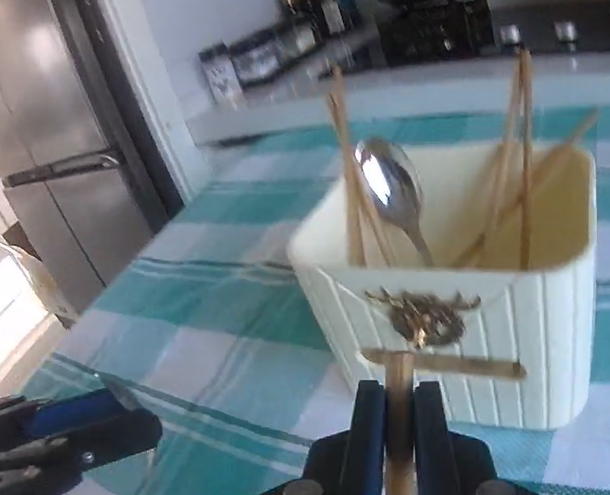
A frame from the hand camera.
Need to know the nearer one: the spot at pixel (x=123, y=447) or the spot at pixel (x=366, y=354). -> The spot at pixel (x=123, y=447) sits closer.
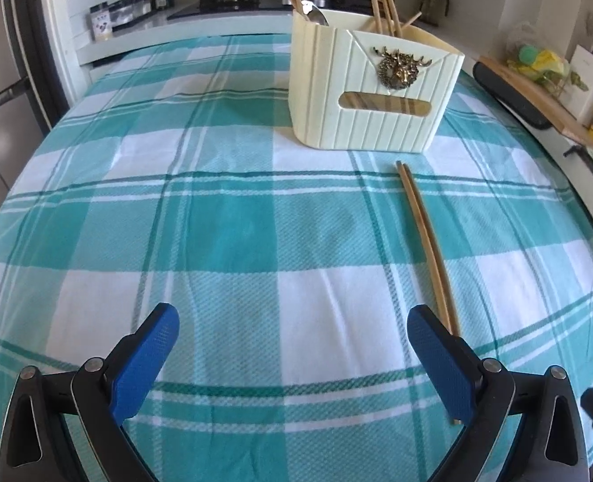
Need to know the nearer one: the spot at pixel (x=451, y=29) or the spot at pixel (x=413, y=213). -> The spot at pixel (x=413, y=213) sits closer.
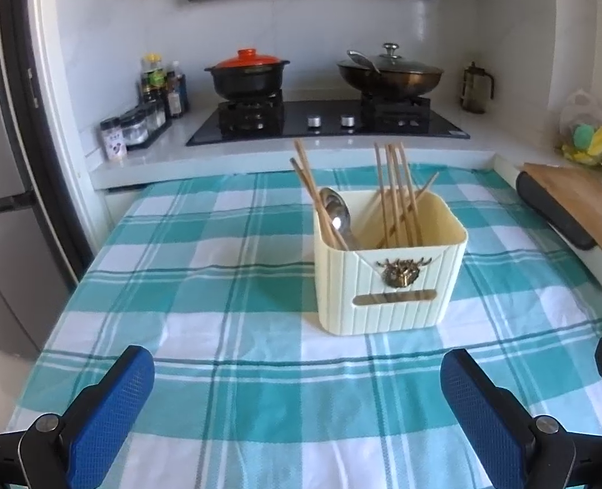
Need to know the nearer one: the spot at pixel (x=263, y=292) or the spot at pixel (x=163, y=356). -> The spot at pixel (x=163, y=356) sits closer.
